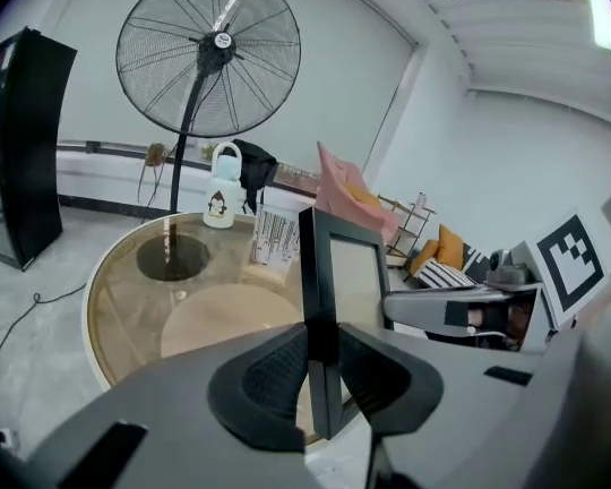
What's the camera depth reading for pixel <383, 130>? 1.46 metres
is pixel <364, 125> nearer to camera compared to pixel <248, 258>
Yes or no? No
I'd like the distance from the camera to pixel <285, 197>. 1.39 metres
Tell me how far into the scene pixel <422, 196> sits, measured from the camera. 1.59 metres
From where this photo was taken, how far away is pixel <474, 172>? 1.38 metres
